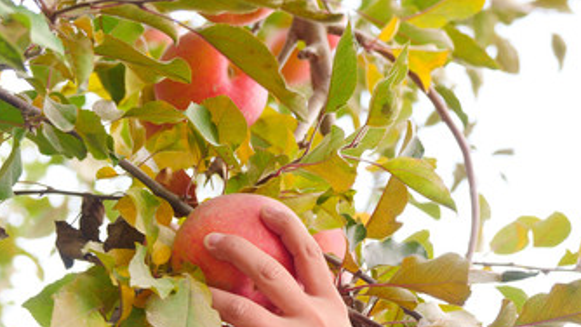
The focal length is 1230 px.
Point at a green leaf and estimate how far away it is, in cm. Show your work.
Position in the image: (254, 61)
Edges: (213, 25), (305, 110)
Span in the image = √((305 − 213)² + (110 − 25)²) = 125 px
Physical span ≈ 8.2 cm
Distance from the camera = focal length × physical span / span in the image = 1230 × 8.2 / 125 = 80.7 cm
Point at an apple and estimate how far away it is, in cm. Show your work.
Position in the image: (228, 223)
Edges: (178, 230), (293, 260)
Span in the image = √((293 − 178)² + (260 − 230)²) = 119 px
Physical span ≈ 7.7 cm
Distance from the camera = focal length × physical span / span in the image = 1230 × 7.7 / 119 = 79.6 cm
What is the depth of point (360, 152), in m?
0.86
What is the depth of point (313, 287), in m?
0.83
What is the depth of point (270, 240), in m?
0.81
